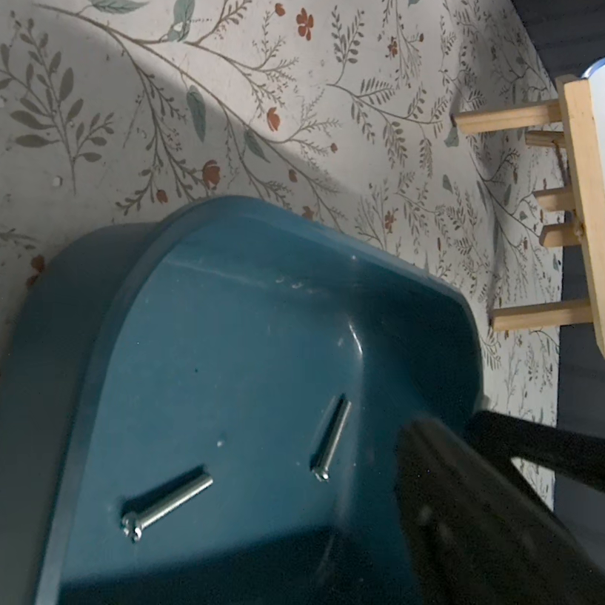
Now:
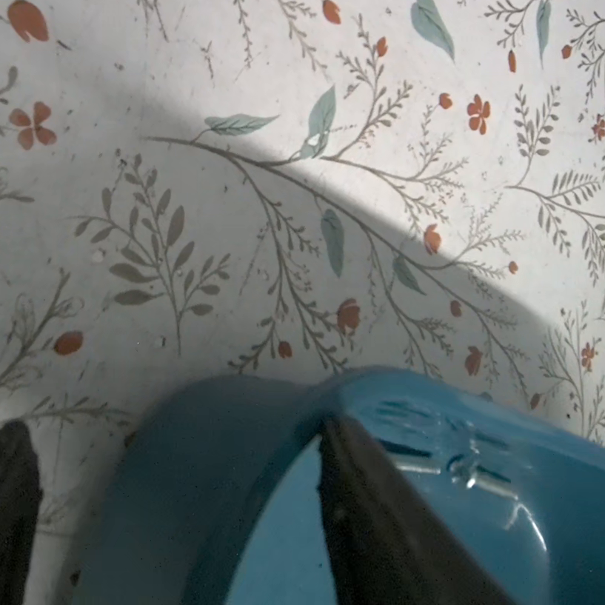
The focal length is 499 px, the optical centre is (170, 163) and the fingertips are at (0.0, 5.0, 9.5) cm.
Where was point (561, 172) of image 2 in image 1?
[366, 78]
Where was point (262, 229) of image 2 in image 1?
[139, 96]
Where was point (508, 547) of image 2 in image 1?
[335, 353]
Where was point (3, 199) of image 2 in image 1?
out of view
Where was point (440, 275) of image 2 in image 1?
[280, 148]
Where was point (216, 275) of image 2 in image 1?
[103, 129]
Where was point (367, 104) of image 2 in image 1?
[220, 3]
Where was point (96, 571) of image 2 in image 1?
[12, 368]
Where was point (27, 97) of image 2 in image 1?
out of view
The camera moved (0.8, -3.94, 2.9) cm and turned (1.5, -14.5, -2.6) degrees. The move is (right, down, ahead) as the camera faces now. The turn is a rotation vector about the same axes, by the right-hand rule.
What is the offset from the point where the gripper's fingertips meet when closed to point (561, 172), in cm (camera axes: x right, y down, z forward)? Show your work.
In image 1: (366, 78)
Lens distortion: small, but non-square pixels can throw off triangulation
Depth ≈ 24.6 cm
Right of the camera = (x - centre x) · depth / focal length = (561 - 170) · 24.6 / 499 = 19.3 cm
Down from the camera = (y - centre y) · depth / focal length = (172 - 163) · 24.6 / 499 = 0.4 cm
From the fingertips = (right, down, depth) - fingertips = (19.3, 0.4, 24.6) - (0.0, 5.0, 9.5) = (19.3, -4.6, 15.1) cm
Between the fingers? no
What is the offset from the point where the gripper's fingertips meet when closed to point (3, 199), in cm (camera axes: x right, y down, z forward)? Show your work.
In image 1: out of view, so can't triangulate
Depth ≈ 12.7 cm
Right of the camera = (x - centre x) · depth / focal length = (3 - 170) · 12.7 / 499 = -4.3 cm
Down from the camera = (y - centre y) · depth / focal length = (199 - 163) · 12.7 / 499 = 0.9 cm
From the fingertips = (right, down, depth) - fingertips = (-4.3, 0.9, 12.7) - (0.0, 5.0, 9.5) = (-4.3, -4.1, 3.2) cm
Between the fingers? no
